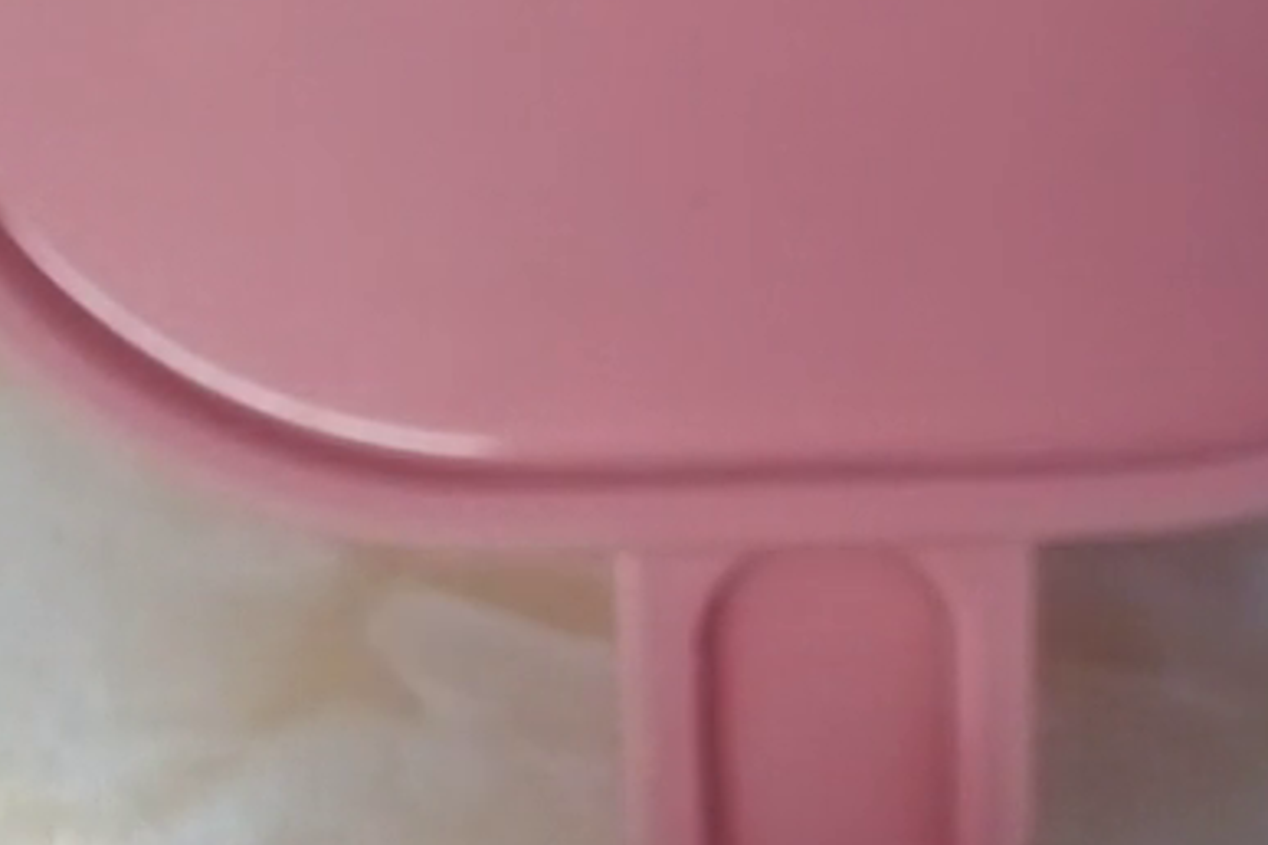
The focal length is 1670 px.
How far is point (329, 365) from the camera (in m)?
0.087
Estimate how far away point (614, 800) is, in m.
0.130
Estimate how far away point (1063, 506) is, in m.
0.088
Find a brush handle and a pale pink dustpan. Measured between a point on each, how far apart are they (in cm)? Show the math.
Brush handle: pixel (830, 702), depth ≈ 8.9 cm
Pale pink dustpan: pixel (824, 96), depth ≈ 8.7 cm
Difference across the image ≈ 3.3 cm
Depth difference = 8.9 − 8.7 = 0.2 cm
Distance = √(difference across the image² + depth difference²) = √(3.3² + 0.2²) = 3.3 cm
